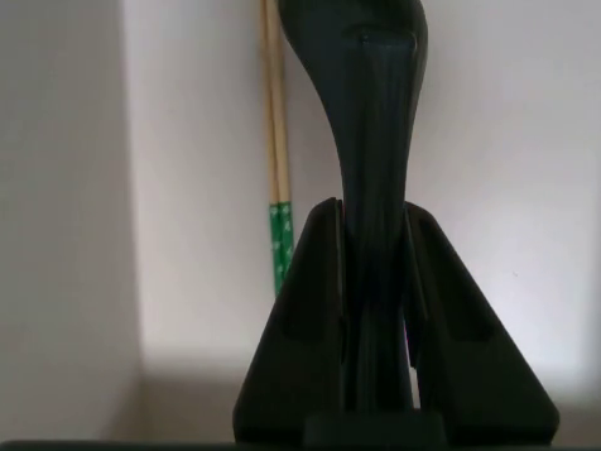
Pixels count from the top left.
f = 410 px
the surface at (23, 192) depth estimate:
20.3 centimetres
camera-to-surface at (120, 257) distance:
27.3 centimetres
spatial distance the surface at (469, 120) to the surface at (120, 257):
23.3 centimetres
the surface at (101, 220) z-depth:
25.5 centimetres
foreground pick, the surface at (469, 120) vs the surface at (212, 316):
the surface at (469, 120)
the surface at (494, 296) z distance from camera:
24.9 centimetres
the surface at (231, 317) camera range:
28.3 centimetres
